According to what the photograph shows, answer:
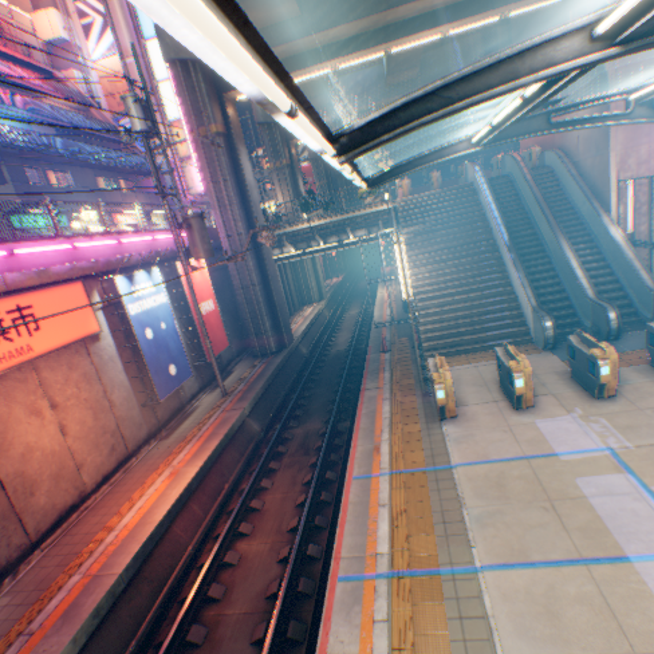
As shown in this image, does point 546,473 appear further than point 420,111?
Yes

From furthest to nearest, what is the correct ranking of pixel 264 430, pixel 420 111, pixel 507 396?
1. pixel 264 430
2. pixel 507 396
3. pixel 420 111

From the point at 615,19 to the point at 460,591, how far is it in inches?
284

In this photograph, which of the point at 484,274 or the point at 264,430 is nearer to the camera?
the point at 264,430

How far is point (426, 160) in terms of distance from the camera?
11784 millimetres

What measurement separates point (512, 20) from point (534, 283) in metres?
18.7

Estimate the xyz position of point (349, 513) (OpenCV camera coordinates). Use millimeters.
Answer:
(464, 3947, 8667)

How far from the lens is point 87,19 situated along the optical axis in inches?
1597

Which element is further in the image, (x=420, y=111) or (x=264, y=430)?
(x=264, y=430)

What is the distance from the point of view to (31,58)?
36.0 m

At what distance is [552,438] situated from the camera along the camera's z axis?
9.69 m

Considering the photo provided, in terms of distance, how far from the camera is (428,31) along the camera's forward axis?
1931cm

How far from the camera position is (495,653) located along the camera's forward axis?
207 inches

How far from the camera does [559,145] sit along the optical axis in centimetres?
2257

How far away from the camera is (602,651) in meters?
4.97

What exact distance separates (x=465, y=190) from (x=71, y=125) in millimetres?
28421

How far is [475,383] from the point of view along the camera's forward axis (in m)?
13.6

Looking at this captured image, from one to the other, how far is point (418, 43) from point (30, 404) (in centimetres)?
2061

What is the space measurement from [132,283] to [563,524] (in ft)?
44.8

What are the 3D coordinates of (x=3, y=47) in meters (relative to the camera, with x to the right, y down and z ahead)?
(-23.61, -20.15, 33.27)

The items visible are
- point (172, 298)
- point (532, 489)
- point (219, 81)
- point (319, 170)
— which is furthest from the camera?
point (319, 170)

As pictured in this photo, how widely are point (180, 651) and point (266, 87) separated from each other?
371 inches

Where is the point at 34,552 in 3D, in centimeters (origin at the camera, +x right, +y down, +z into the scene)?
(-676, 523, 942)
